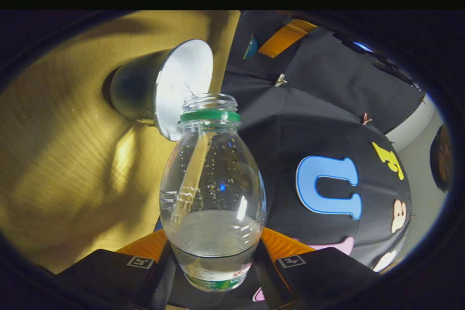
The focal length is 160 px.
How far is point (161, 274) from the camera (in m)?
0.065
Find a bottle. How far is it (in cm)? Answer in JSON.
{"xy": [211, 186], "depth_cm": 7.7}
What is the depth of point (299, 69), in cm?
43.8
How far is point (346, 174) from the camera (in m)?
0.448
